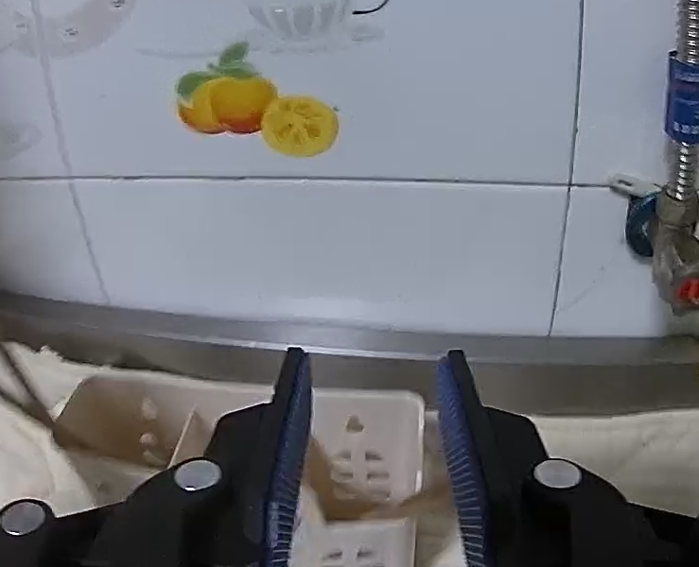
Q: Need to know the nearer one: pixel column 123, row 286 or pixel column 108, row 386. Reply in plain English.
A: Going with pixel column 108, row 386.
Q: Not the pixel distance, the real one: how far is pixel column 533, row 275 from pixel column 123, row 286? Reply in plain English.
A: They're about 0.296 m apart.
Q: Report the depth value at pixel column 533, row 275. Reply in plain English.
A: Estimated at 0.350 m.
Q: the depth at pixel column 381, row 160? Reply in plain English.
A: 0.326 m.
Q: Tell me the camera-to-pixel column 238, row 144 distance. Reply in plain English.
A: 0.336 m, roughly.
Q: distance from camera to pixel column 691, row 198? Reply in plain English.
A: 0.265 m from the camera.
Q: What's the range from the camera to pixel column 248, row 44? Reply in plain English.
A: Roughly 0.300 m.
